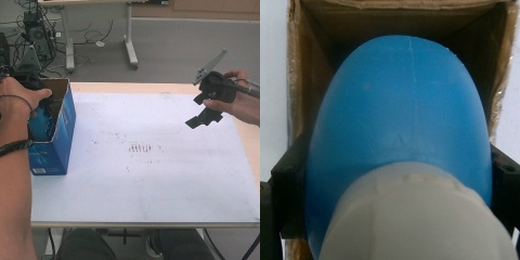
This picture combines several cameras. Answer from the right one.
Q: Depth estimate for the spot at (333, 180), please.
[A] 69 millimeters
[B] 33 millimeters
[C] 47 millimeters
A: A
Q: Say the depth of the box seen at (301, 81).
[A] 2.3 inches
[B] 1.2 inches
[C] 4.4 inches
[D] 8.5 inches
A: C
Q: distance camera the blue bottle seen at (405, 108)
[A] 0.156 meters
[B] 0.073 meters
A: B
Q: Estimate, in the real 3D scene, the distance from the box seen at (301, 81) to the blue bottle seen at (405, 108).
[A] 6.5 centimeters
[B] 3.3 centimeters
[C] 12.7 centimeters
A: A
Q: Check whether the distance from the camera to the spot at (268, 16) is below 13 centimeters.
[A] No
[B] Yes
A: A
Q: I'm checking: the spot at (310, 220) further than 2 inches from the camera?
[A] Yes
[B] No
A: A
